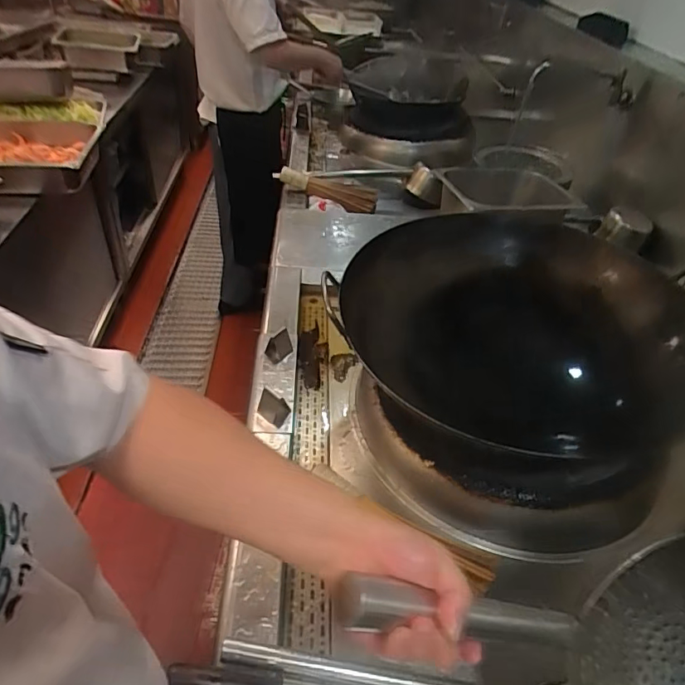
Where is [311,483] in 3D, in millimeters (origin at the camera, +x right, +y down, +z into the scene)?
(-24, 108, 380)

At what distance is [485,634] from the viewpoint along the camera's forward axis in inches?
15.08

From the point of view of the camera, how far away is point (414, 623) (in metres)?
0.330

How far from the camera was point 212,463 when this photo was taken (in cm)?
36.8

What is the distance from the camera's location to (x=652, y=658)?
49.1 cm

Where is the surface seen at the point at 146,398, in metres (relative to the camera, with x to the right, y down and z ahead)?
(-0.145, 0.041, 0.366)

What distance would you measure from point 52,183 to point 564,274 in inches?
50.32

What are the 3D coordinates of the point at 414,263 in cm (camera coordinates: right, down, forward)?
(14.3, -15.8, 98.7)

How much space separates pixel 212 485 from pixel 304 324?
76.7cm

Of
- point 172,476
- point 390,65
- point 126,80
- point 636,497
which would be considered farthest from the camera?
point 390,65

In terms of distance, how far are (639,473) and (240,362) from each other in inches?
70.59

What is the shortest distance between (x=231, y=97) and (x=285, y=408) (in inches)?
47.31

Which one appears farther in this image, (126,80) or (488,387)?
(126,80)

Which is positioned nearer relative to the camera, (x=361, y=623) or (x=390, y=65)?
(x=361, y=623)

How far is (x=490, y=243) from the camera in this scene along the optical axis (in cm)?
97.4

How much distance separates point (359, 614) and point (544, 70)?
158.5 cm

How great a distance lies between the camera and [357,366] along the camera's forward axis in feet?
3.313

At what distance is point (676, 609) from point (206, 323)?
2036 mm

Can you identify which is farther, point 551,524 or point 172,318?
point 172,318

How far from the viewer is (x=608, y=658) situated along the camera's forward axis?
1.559 feet

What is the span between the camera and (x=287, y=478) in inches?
14.80

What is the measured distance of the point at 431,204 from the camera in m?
1.529

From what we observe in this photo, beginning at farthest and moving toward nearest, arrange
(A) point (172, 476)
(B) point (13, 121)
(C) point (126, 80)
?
(C) point (126, 80) → (B) point (13, 121) → (A) point (172, 476)
